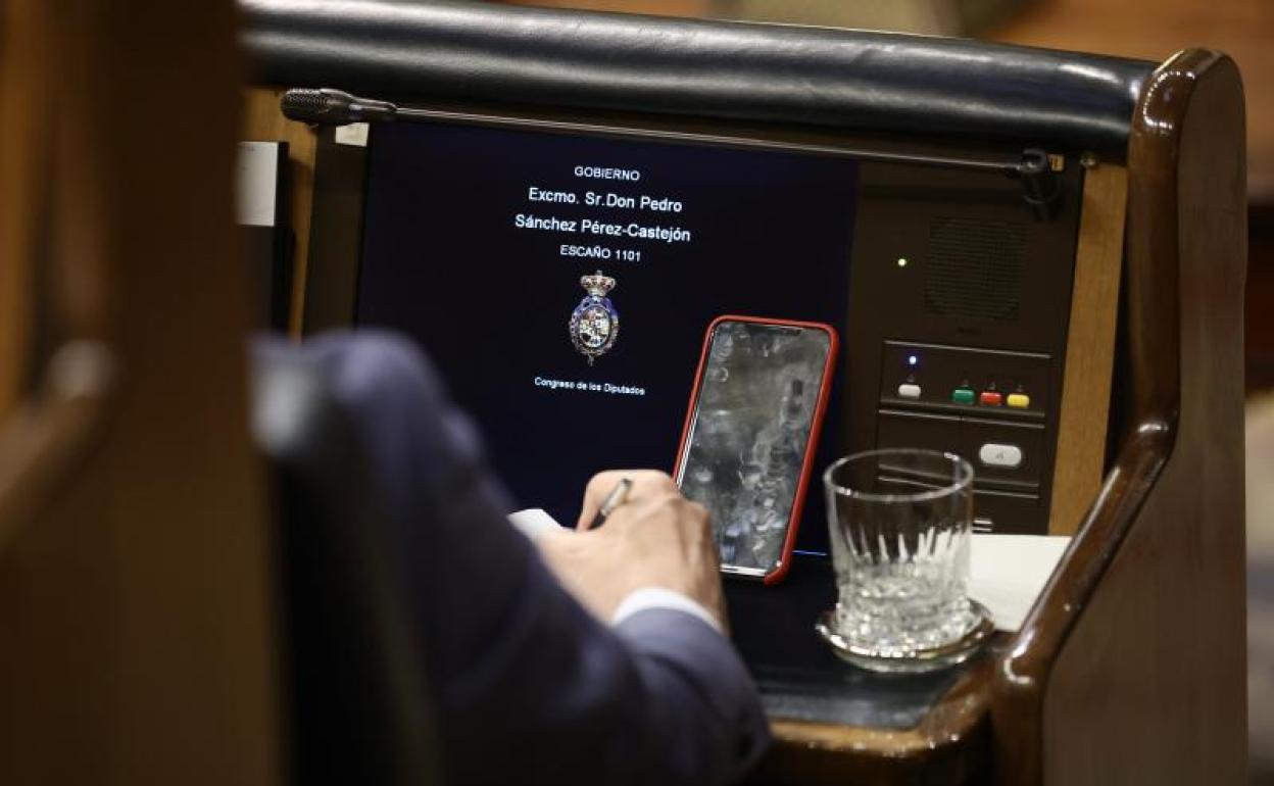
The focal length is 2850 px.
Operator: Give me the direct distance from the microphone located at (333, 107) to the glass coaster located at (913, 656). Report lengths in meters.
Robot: 0.49
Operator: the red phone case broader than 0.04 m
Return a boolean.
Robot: True
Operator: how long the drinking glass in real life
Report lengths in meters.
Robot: 0.11
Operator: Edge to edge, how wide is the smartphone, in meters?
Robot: 0.08
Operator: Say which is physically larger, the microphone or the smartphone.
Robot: smartphone
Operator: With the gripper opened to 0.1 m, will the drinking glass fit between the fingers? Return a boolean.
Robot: True
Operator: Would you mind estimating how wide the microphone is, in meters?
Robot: 0.02
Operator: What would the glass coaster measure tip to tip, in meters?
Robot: 0.08
